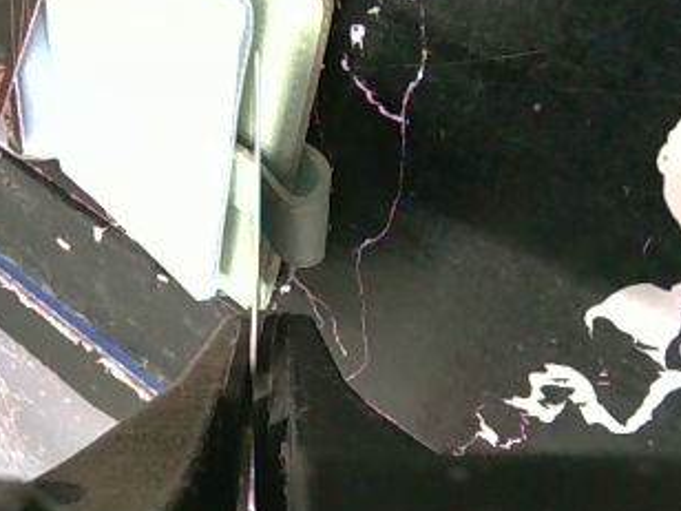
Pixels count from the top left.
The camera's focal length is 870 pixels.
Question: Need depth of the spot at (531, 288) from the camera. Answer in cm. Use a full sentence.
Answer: The depth of the spot at (531, 288) is 16.3 cm.

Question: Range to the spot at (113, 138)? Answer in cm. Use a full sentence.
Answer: Relative to the camera, the spot at (113, 138) sits at a depth of 19.7 cm.

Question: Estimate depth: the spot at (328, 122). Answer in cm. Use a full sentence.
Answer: The camera depth at the spot at (328, 122) is 17.0 cm.

